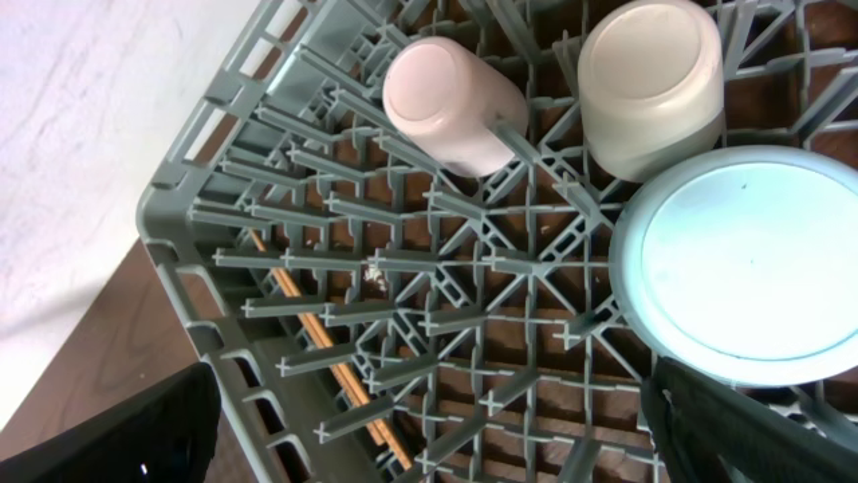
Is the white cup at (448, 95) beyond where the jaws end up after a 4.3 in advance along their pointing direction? yes
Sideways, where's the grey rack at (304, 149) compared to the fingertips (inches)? 4.0 in to the left
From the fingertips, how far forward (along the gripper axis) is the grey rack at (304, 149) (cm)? 29.0 cm
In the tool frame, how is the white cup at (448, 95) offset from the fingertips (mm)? 11 mm to the right, 44 mm up, 175 mm forward
